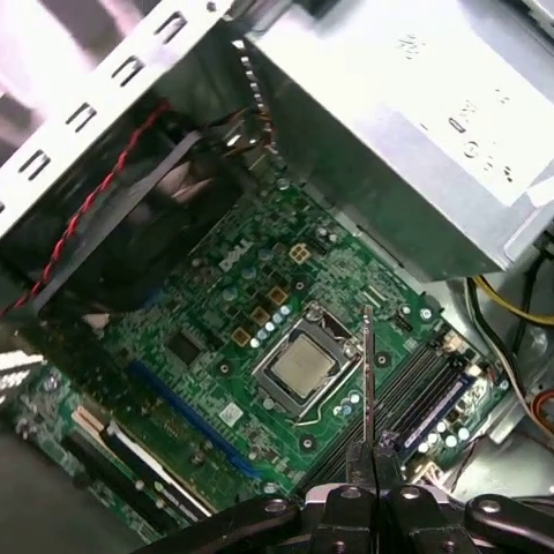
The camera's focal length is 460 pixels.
Measured end to end, the white printed label at pixel x=454, y=87 is approximately 76 mm.
To grasp the white printed label at pixel x=454, y=87, the gripper must open about 43 mm.
